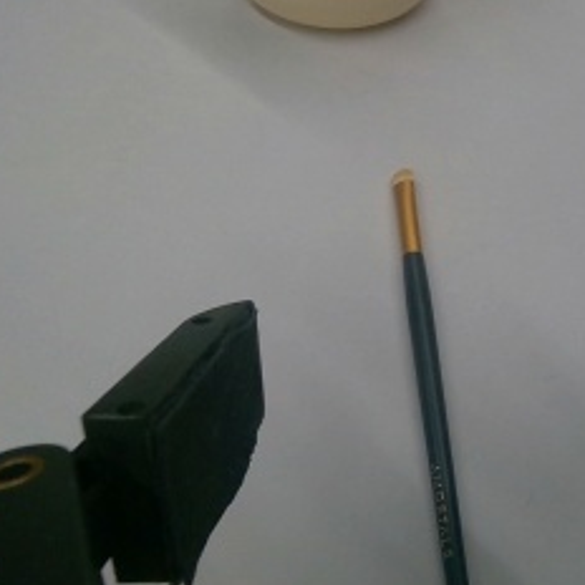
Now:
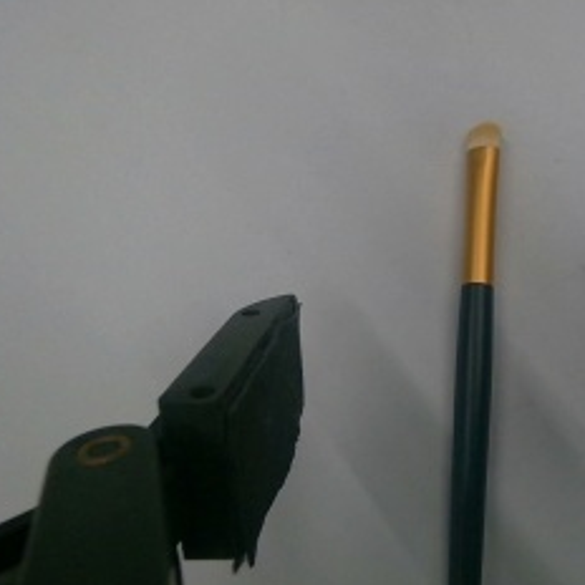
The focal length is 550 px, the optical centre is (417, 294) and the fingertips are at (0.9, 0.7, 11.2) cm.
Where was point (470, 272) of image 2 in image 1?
[406, 244]
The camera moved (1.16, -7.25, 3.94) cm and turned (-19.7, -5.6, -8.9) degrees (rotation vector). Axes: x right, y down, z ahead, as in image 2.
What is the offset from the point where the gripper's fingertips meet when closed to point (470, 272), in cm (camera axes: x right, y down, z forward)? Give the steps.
Match in image 1: (406, 244)
Lens distortion: small
Corrected for the turn = (406, 244) rotated by (19.7, 5.6, 8.9) degrees = (486, 42)
Shift in y = 42 - 272 = -230 px
Pixels from centre = 42 - 294 = -252 px
Depth = (focal length * move down - pixels from centre * move ahead) / shift = (550 * (-7.25) - (-252) * 3.94) / (-230) = (-3987.5 - (-992.88)) / (-230) = -2994.62 / (-230) = 13.0 cm
Right of the camera = (x - centre x) * depth / focal length = (470 - 417) * 13.0 / 550 = 1.3 cm
Down from the camera = (y - centre y) * depth / focal length = (272 - 294) * 13.0 / 550 = -0.5 cm
Offset = (right, down, depth) - fingertips = (1.3, -0.5, 13.0) - (0.9, 0.7, 11.2) = (0.4, -1.2, 1.8) cm
If I closed now, would that point be between the fingertips? no
